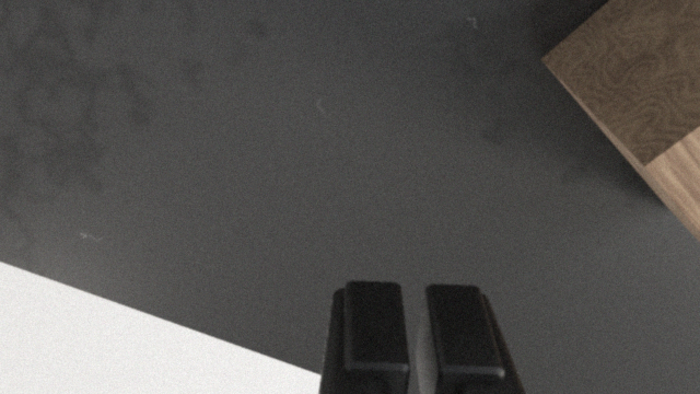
| the point at <70, 55> or the point at <136, 299> farther away | the point at <136, 299> |
| closest between the point at <396, 65> and the point at <43, 297> | the point at <396, 65> |
| the point at <136, 299> to the point at <306, 205> straight line | 0.075 m |
| estimated depth of the point at <77, 205> | 0.209 m |
| estimated depth of the point at <306, 205> | 0.209 m |
| 3D dist the point at <43, 297> to the point at <396, 65> | 0.153 m |
| 3D dist the point at <233, 27> to the point at <70, 55> | 0.050 m |
